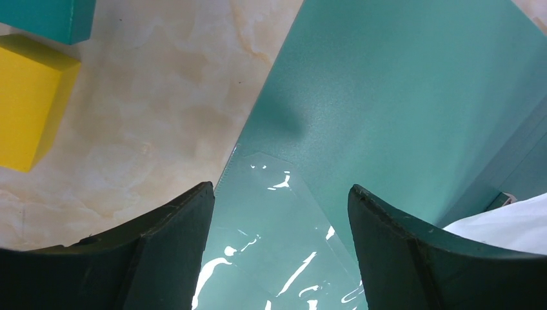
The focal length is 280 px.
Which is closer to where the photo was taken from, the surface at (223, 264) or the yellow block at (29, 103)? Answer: The yellow block at (29, 103).
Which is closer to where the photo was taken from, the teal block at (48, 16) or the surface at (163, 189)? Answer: The teal block at (48, 16).
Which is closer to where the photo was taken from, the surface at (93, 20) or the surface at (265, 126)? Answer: The surface at (93, 20).
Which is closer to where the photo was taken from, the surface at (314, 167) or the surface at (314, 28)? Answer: The surface at (314, 28).
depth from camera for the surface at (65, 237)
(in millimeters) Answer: About 168 millimeters.
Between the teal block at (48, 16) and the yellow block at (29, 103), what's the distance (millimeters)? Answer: About 35 millimeters.
